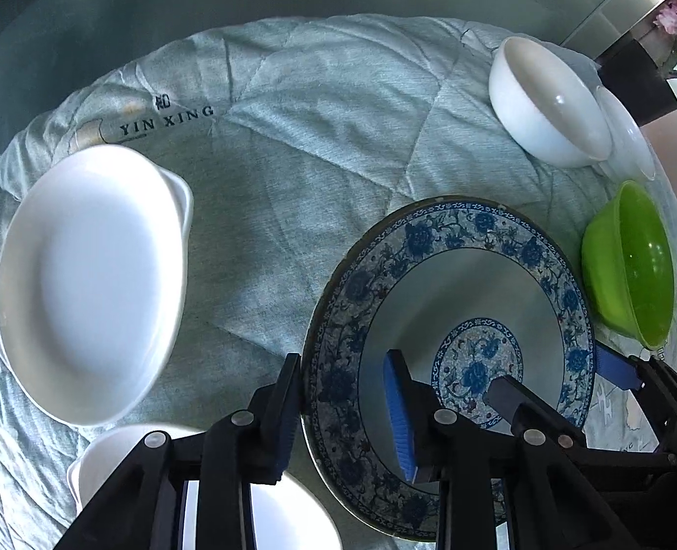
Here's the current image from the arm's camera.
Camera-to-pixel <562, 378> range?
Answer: The scene depth at pixel <562, 378> is 0.147 m.
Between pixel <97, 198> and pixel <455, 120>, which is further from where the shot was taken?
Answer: For pixel <455, 120> versus pixel <97, 198>, the deeper object is pixel <455, 120>.
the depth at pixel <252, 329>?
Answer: The image puts pixel <252, 329> at a depth of 0.134 m.
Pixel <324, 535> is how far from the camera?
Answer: Pixel <324, 535> lies at roughly 0.116 m from the camera.
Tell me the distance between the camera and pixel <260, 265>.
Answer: The camera sees pixel <260, 265> at a depth of 0.138 m.
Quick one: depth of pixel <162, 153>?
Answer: The range from the camera to pixel <162, 153> is 0.134 m.
